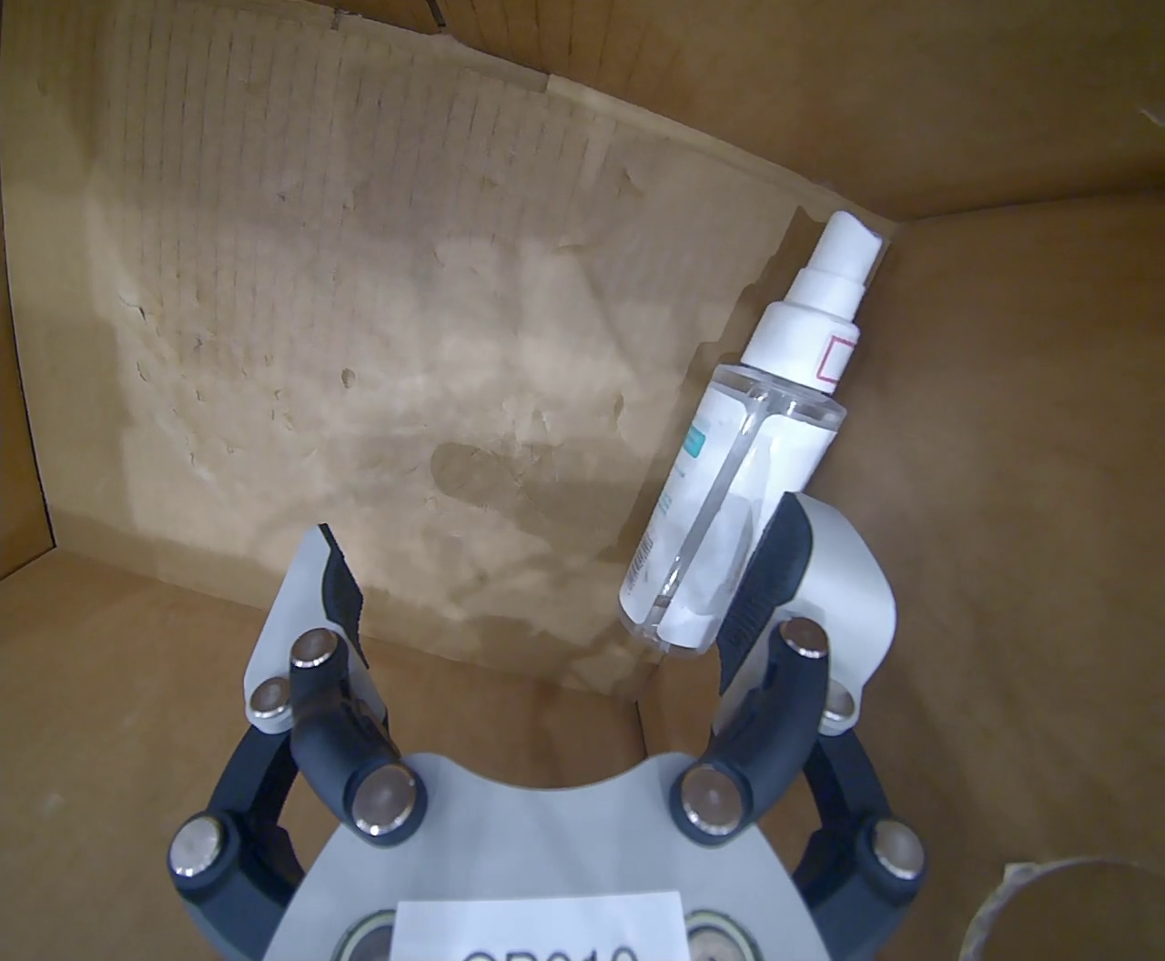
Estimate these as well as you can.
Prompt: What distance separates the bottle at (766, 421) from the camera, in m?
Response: 0.121 meters

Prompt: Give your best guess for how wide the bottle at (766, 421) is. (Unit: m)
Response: 0.038 meters

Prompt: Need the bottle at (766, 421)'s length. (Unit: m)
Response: 0.144 meters

